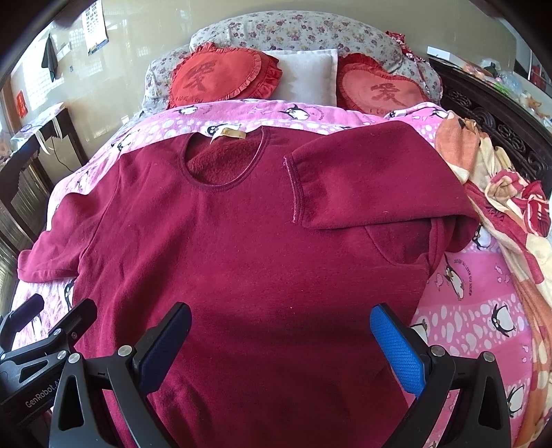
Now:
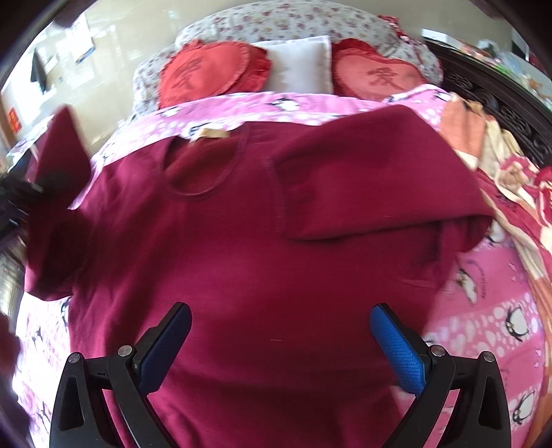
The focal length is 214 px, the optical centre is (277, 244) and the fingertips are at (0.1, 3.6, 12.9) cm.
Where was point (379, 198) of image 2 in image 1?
[379, 197]
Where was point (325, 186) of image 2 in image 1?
[332, 185]
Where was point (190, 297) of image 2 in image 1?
[205, 277]
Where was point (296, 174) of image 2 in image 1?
[308, 173]
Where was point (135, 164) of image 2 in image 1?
[155, 155]
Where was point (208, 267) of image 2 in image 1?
[224, 251]
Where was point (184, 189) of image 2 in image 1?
[204, 180]
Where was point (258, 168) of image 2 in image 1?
[275, 166]
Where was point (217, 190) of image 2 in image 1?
[236, 183]
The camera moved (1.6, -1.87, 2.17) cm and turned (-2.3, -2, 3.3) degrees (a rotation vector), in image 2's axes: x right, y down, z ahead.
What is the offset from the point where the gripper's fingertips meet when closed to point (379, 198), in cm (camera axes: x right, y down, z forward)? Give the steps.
In image 1: (379, 197)
Lens distortion: too large to triangulate
Depth by eye ~ 13.9 cm
Right of the camera ~ 7.4 cm
Down from the camera ~ -3.4 cm
Offset = (right, down, depth) - fingertips = (7.4, -3.4, 13.9) - (0.1, 3.6, 12.9) = (7.3, -7.0, 1.0) cm
Between the fingers? no
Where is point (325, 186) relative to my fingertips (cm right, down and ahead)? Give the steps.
In image 1: (332, 185)
Lens distortion: too large to triangulate
Depth by eye ~ 15.7 cm
Right of the camera ~ 3.6 cm
Down from the camera ~ -4.5 cm
Offset = (right, down, depth) - fingertips = (3.6, -4.5, 15.7) - (0.1, 3.6, 12.9) = (3.5, -8.1, 2.8) cm
Between the fingers? no
